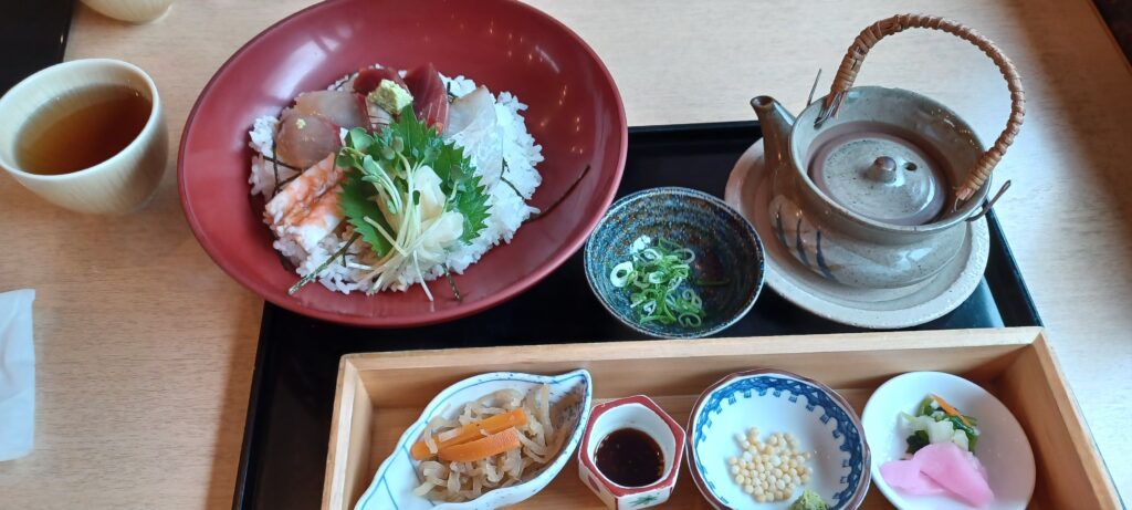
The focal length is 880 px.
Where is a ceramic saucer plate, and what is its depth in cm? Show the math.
Pixel: (842, 294)
Edge pixels: (724, 197), (957, 304)
Size in pixels = √((957 - 724)² + (304 - 197)²) = 256 px
True size ≈ 12.9 cm
Depth = focal length × true size / size in pixels = 880 × 12.9 / 256 = 44.3 cm
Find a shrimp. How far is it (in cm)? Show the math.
Pixel: (308, 206)
Edge pixels: (283, 239), (336, 166)
Size in pixels = √((336 - 283)² + (239 - 166)²) = 90 px
True size ≈ 4.5 cm
Depth = focal length × true size / size in pixels = 880 × 4.5 / 90 = 44.0 cm
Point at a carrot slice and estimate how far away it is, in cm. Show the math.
Pixel: (470, 433)
Edge pixels: (410, 453), (525, 414)
Size in pixels = √((525 - 410)² + (453 - 414)²) = 121 px
True size ≈ 5.4 cm
Depth = focal length × true size / size in pixels = 880 × 5.4 / 121 = 39.3 cm
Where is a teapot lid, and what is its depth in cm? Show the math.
Pixel: (880, 176)
Edge pixels: (811, 152), (945, 199)
Size in pixels = √((945 - 811)² + (199 - 152)²) = 142 px
True size ≈ 7.0 cm
Depth = focal length × true size / size in pixels = 880 × 7.0 / 142 = 43.4 cm
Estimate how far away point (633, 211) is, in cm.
46.6
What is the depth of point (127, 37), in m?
0.56
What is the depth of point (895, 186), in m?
0.43
